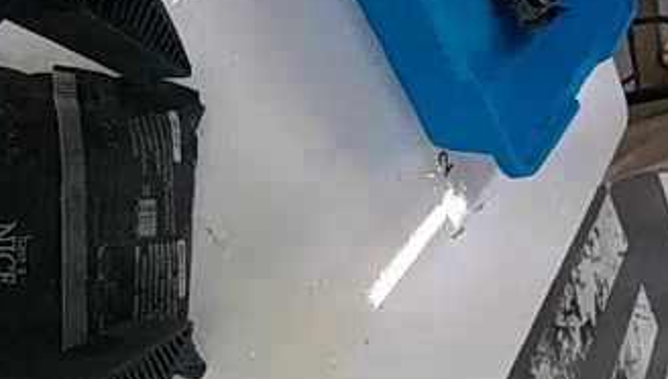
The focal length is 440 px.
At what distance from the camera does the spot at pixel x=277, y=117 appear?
Roughly 26.1 centimeters.
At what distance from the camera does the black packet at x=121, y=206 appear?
Roughly 19.8 centimeters.
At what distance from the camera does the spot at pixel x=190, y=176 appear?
Roughly 22.0 centimeters.
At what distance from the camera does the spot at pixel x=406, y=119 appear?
Roughly 32.8 centimeters.
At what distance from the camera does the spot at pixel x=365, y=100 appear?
Roughly 30.4 centimeters.
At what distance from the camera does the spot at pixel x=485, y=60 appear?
Roughly 39.1 centimeters.
